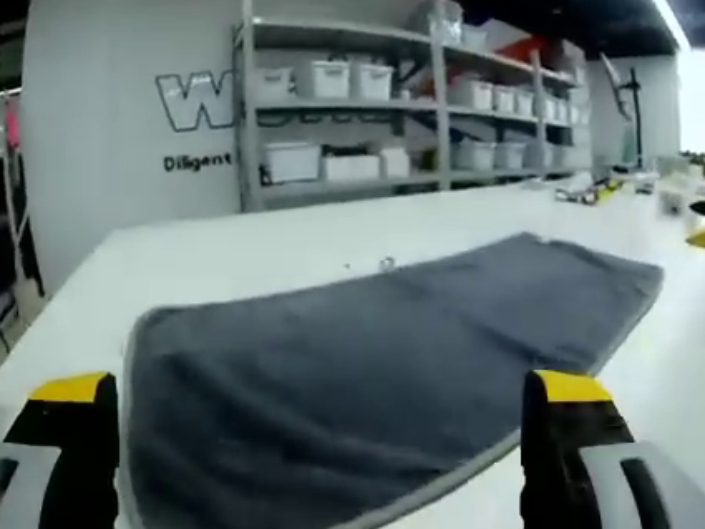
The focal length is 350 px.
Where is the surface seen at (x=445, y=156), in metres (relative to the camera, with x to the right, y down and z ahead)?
(0.751, -0.832, 2.630)

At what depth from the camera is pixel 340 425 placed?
228 mm

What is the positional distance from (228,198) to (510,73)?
3.253 m

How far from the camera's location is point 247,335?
0.348m

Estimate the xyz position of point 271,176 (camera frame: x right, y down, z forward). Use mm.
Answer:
(-558, -603, 2325)

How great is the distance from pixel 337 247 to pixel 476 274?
0.898 feet

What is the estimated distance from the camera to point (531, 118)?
3149mm

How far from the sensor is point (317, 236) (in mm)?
753

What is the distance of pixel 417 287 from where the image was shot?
0.462 metres

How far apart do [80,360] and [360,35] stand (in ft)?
8.571

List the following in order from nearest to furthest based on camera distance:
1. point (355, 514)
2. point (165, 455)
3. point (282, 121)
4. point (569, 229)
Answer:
point (355, 514), point (165, 455), point (569, 229), point (282, 121)

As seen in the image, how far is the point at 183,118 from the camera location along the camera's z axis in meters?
2.219

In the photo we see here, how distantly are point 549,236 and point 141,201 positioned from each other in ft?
8.304

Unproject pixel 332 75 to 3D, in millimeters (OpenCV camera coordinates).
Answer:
(-108, -1208, 2026)

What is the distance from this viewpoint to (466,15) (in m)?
3.189

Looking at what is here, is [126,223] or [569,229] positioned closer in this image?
[569,229]

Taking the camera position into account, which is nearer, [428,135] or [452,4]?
[452,4]

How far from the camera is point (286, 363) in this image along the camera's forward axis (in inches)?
11.86

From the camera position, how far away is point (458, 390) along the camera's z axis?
0.848 ft

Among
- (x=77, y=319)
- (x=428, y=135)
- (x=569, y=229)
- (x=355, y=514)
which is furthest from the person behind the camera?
(x=428, y=135)

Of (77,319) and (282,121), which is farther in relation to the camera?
(282,121)

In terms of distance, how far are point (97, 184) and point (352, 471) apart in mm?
2658

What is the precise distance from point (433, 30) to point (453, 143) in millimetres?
1409
